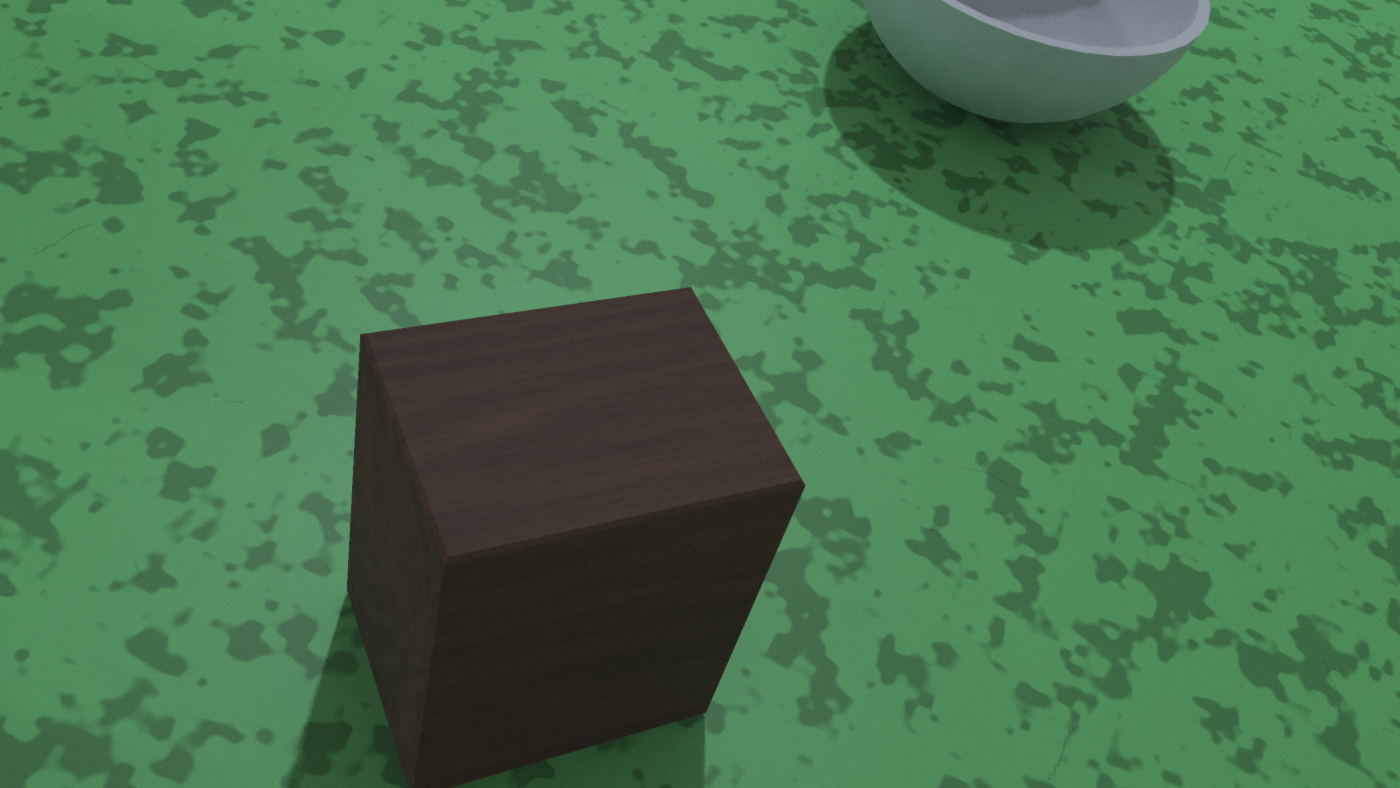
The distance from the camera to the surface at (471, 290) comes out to 25 cm.
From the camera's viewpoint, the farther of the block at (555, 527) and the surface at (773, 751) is the surface at (773, 751).
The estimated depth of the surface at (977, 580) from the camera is 23 cm.
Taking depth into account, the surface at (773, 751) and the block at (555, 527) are 7 cm apart.
